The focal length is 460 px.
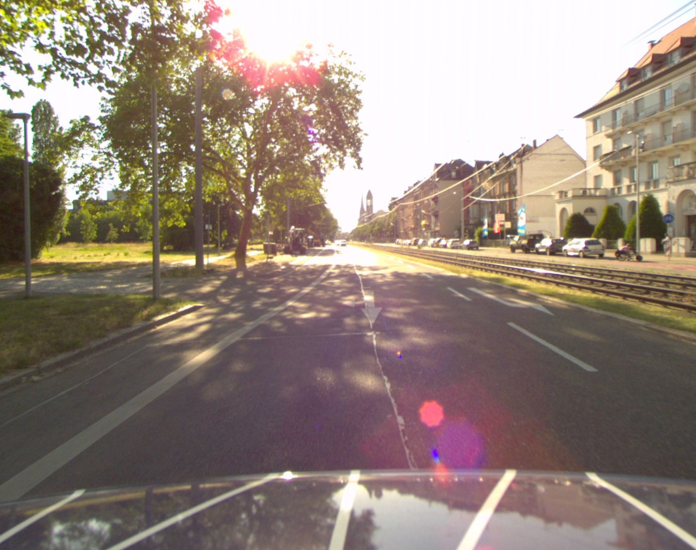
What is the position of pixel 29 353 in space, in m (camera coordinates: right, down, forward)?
(-4.67, 1.13, 6.95)

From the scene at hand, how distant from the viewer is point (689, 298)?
10.9m

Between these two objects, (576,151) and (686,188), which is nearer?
(686,188)

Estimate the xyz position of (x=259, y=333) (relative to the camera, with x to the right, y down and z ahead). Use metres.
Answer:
(-1.65, 1.08, 8.74)

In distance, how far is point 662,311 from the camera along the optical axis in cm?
967

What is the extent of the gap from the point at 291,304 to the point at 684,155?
136ft

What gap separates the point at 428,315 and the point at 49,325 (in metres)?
7.38

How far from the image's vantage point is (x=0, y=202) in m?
21.6

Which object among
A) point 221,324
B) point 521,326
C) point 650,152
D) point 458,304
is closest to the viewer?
point 521,326

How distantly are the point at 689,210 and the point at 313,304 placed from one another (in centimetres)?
3428

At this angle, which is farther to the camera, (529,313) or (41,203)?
(41,203)

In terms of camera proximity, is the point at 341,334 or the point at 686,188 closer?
the point at 341,334

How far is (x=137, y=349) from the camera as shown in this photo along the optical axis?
8117 millimetres

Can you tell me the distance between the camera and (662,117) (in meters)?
40.7

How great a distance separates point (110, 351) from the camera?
7878 mm

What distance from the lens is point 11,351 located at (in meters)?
6.89

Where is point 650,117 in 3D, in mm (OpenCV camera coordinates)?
(28242, -14695, 41258)

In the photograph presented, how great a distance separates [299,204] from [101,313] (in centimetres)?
6676

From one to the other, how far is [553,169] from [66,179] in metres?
69.8

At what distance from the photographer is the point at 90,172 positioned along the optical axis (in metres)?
28.3

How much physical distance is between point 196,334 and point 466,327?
5.17m

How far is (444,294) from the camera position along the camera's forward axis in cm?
1307

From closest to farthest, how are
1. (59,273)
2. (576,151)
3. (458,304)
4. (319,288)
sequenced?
(458,304) → (319,288) → (59,273) → (576,151)
